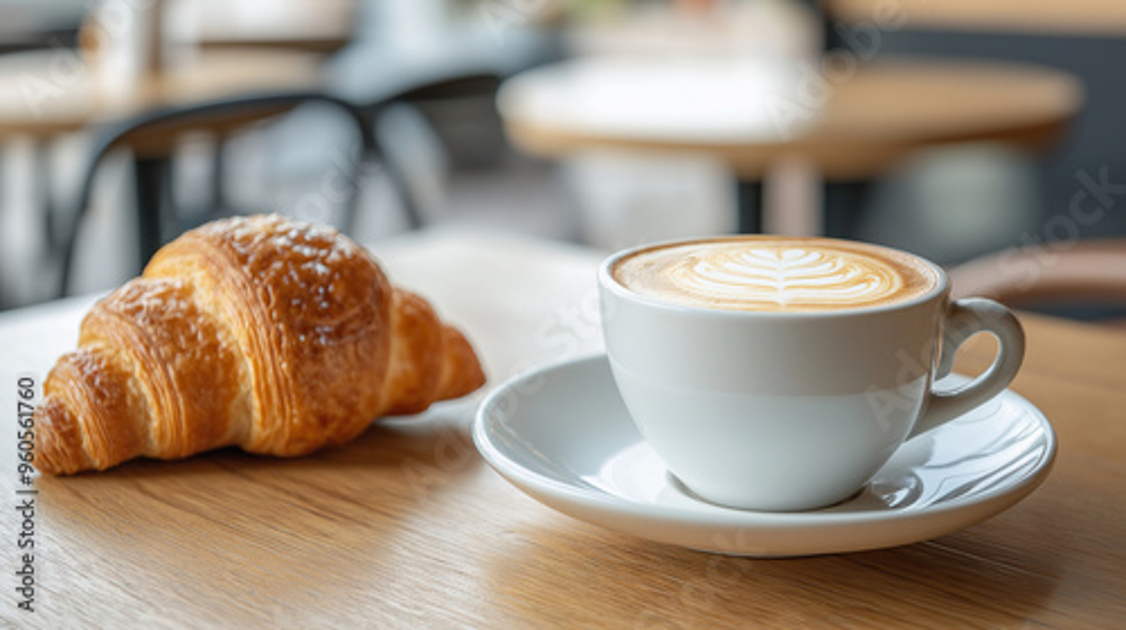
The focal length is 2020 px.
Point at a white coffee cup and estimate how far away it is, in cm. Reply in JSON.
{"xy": [793, 381], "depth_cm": 53.0}
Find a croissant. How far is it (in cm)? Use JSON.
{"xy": [246, 352], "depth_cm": 60.0}
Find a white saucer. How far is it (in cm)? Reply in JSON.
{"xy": [645, 500], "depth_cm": 56.8}
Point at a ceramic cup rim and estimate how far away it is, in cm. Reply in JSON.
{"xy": [762, 316], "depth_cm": 52.4}
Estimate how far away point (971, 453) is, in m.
0.586
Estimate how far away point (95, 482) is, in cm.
59.5
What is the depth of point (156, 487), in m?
0.594
